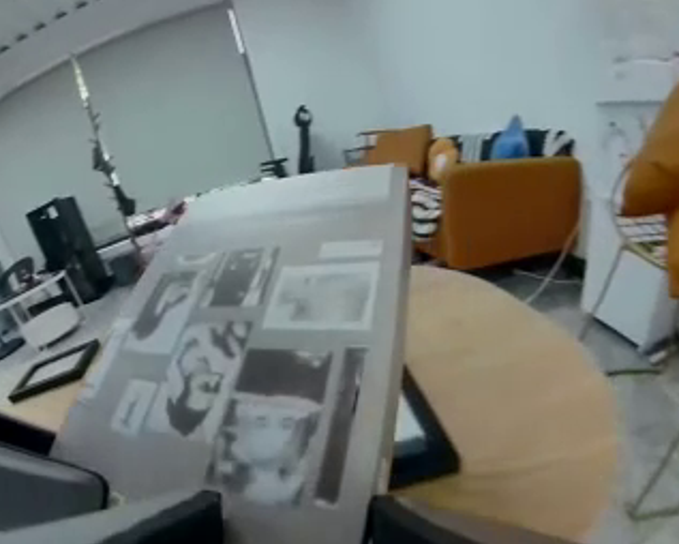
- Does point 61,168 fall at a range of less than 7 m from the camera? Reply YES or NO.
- YES.
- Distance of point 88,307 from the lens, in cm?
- Approximately 253.2 cm.
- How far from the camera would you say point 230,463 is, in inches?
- Approximately 3.5 in.
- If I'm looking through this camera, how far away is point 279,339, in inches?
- Approximately 4.5 in.
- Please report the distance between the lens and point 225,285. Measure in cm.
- Approximately 13.5 cm.
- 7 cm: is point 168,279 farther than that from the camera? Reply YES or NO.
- YES.
